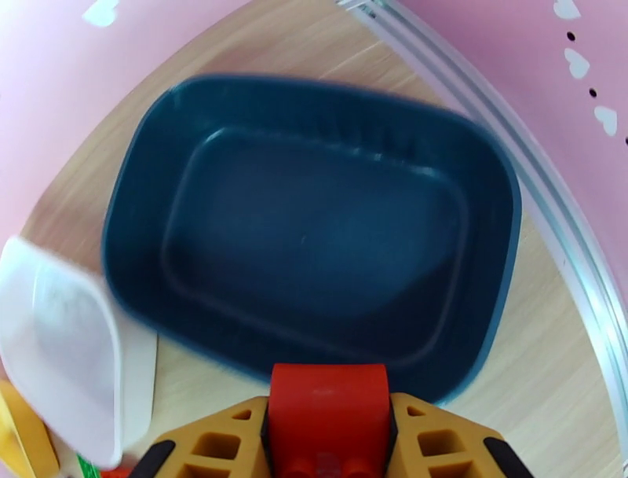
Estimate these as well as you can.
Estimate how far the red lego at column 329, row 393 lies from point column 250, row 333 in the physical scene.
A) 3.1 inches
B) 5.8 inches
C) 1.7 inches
B) 5.8 inches

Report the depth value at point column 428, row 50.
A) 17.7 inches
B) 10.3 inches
B) 10.3 inches

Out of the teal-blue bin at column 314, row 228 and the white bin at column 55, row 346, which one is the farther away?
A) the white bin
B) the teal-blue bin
A) the white bin

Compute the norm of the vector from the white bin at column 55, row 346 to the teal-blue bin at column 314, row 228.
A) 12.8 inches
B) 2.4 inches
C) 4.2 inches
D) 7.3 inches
A) 12.8 inches

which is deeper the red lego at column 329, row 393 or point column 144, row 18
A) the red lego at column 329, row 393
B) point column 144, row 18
B) point column 144, row 18

